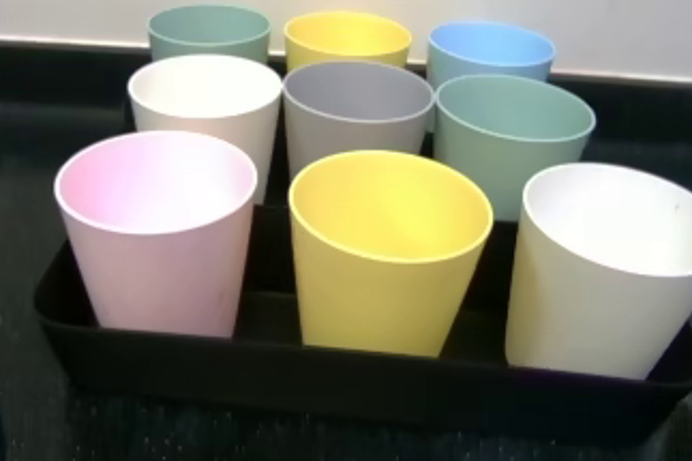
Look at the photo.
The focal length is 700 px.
Viewing this image upside down (turned, not mirrored), which side of the yellow cup at (388, 211) is the white cup at (626, 245) on, left or right?
left

Should someone behind the camera, looking the same way, grab the white cup at (626, 245) with their left or right hand to avoid reaching across their body?
right

If someone named the wrong side of the yellow cup at (388, 211) for the pink cup at (155, 185) from the camera's view, which side would a correction say: right or left?
left

